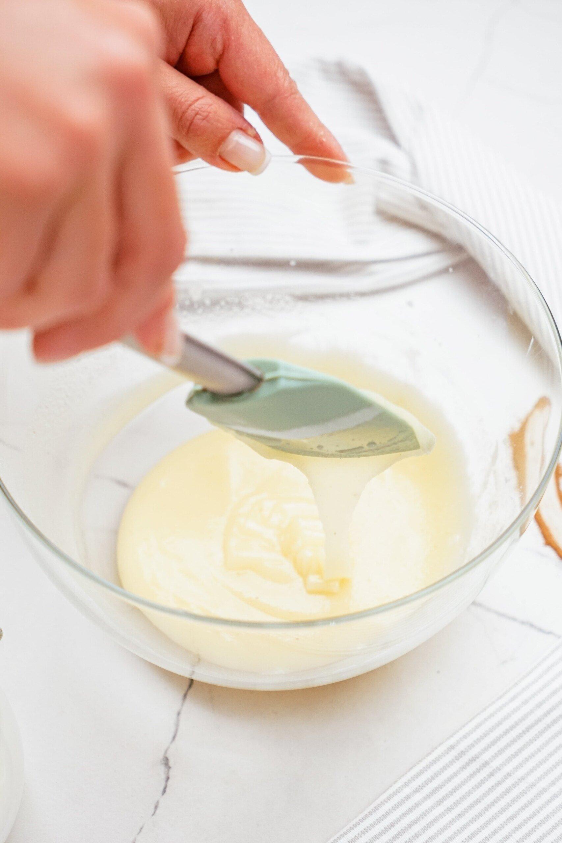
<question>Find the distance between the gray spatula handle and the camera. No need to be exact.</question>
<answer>From the viewpoint of this photo, the gray spatula handle is 434 millimetres away.</answer>
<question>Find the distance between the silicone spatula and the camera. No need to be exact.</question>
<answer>From the viewpoint of this photo, the silicone spatula is 475 millimetres away.</answer>
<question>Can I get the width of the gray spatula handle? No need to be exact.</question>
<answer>The physical width of the gray spatula handle comes out to 15 millimetres.</answer>
